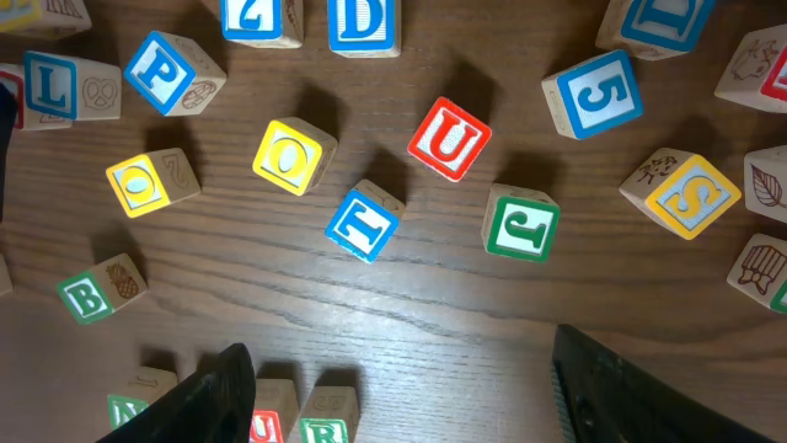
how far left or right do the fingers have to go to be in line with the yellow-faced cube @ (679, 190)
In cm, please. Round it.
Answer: right 13 centimeters
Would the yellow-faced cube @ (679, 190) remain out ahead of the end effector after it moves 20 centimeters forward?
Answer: no
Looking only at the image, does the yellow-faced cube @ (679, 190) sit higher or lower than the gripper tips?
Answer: higher
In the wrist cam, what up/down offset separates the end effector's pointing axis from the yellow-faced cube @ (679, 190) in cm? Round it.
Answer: up 1 centimeter
